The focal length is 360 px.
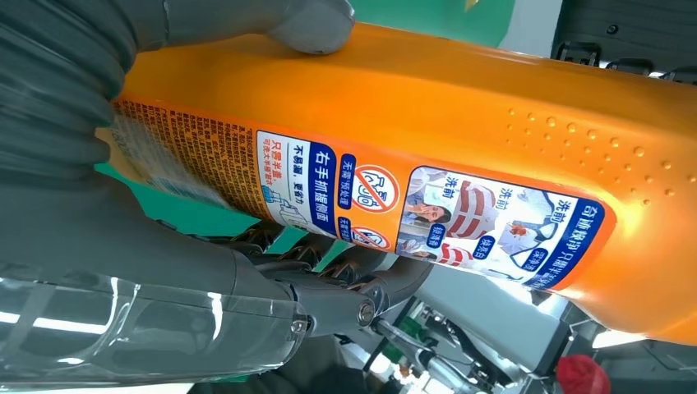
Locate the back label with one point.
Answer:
[394,204]

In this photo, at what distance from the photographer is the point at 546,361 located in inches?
46.25
